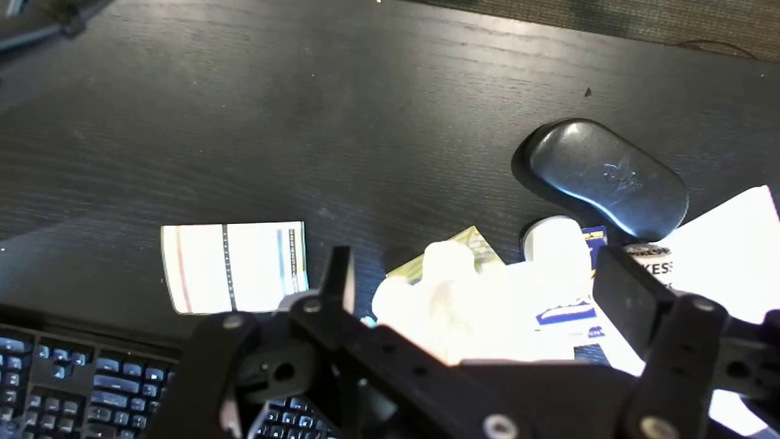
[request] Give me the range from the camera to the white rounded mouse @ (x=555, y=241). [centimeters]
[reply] approximately 45.7 cm
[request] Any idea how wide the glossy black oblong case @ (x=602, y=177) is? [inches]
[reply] approximately 2.6 in
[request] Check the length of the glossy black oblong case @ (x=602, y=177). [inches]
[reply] approximately 6.6 in
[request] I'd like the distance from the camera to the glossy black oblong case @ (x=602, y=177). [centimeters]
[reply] approximately 42.5 cm
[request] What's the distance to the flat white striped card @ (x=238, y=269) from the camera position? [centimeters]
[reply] approximately 47.9 cm
